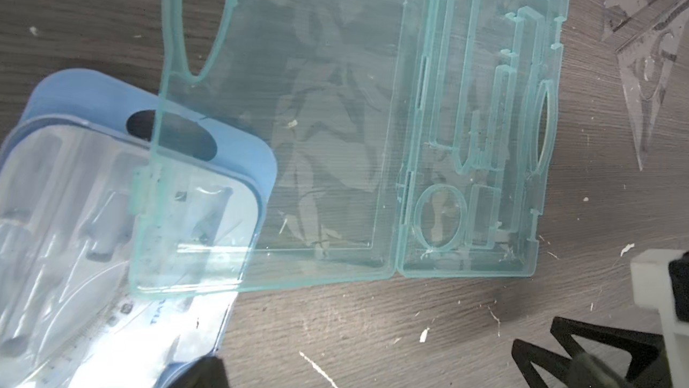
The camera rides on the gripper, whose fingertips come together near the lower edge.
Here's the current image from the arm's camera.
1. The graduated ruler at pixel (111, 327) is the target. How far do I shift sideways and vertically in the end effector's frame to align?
125 mm to the left; 42 mm down
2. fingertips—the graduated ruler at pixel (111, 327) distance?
142 mm
